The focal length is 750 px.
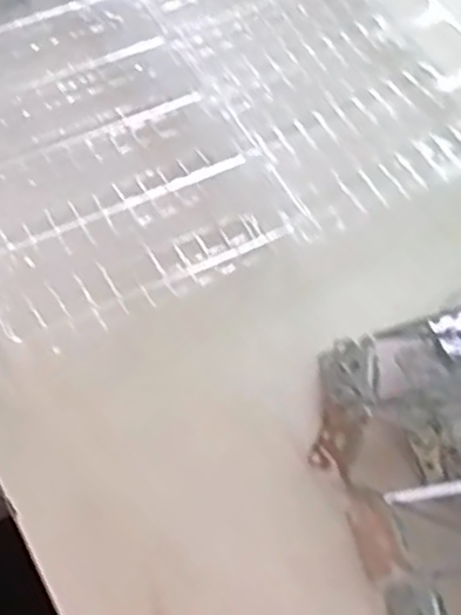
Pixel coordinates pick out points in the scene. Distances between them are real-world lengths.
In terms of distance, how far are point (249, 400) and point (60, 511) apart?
10.6 centimetres

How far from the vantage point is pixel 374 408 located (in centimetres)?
36.8

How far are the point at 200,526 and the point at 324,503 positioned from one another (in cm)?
6.0

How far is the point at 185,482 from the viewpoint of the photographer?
1.200 feet

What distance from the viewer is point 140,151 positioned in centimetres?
44.0

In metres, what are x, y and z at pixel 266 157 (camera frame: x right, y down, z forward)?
(0.021, -0.089, 0.444)

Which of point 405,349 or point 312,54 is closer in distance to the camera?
point 405,349

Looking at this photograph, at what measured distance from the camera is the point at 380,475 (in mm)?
368

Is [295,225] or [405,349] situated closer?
[405,349]

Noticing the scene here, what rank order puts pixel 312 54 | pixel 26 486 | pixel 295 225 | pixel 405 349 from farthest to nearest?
pixel 312 54 > pixel 295 225 > pixel 405 349 > pixel 26 486

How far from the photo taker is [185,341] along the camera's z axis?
392mm

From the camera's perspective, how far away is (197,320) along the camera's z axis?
0.398m

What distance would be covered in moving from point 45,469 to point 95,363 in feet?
0.187

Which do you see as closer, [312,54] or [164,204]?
[164,204]

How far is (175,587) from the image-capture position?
0.352 m

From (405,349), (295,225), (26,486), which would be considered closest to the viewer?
(26,486)

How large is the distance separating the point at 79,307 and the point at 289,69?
0.689ft

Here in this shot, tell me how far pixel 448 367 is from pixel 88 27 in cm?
31.1

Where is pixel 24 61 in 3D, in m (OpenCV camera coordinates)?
(-0.136, -0.162, 0.475)

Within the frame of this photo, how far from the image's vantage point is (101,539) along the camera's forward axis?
35.0cm

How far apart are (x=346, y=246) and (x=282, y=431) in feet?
0.368

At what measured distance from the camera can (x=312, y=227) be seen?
428mm

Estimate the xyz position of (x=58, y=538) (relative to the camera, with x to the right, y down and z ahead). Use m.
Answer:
(-0.079, 0.105, 0.343)
